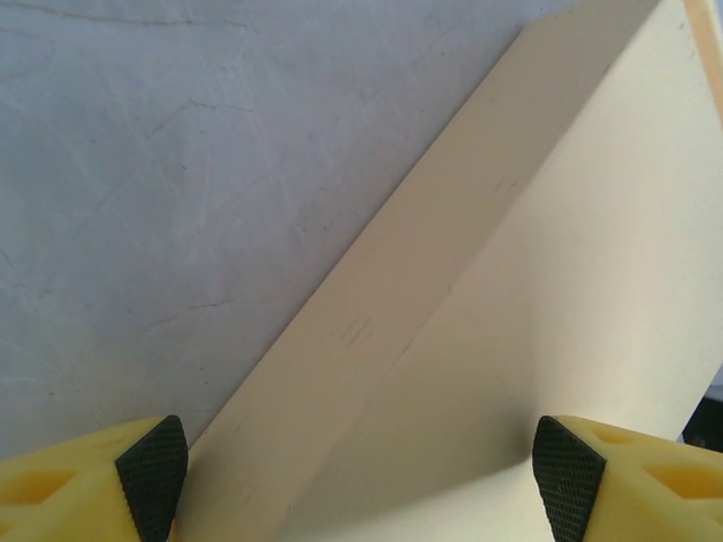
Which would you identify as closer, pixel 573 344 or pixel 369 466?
pixel 369 466

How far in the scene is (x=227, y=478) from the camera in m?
0.086

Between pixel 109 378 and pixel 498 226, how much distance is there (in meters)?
0.083

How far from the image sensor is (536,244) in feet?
0.282

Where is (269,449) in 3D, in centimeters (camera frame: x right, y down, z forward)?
(-1.6, 3.3, 8.3)

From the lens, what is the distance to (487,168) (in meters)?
0.093

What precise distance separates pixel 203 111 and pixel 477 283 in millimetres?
63

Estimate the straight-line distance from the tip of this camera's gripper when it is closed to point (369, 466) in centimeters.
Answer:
1.6

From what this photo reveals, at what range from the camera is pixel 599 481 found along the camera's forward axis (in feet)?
0.230

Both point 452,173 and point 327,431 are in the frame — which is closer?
point 327,431

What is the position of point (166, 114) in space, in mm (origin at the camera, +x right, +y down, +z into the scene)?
(-36, -31, 85)

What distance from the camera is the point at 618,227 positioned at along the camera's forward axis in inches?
3.81

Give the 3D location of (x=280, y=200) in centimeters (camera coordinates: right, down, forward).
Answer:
(-1.7, -1.6, 10.0)

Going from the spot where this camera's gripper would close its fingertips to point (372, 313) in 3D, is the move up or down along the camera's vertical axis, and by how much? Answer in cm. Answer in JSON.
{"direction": "up", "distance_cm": 2.7}

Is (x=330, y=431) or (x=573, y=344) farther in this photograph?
(x=573, y=344)

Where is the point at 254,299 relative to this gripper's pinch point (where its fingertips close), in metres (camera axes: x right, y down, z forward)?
(-0.024, -0.029, 0.009)

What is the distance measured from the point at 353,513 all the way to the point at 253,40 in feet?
0.304

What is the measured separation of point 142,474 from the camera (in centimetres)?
7.7

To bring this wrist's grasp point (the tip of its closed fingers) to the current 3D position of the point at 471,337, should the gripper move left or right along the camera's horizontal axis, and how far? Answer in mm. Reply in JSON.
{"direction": "right", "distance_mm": 21}

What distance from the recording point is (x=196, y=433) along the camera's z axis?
101 mm

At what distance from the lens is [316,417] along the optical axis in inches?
3.15

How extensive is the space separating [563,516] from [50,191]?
11.1 cm

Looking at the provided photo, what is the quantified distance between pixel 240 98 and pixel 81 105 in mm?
29

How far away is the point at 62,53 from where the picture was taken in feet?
0.249

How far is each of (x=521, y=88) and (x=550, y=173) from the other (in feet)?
0.099
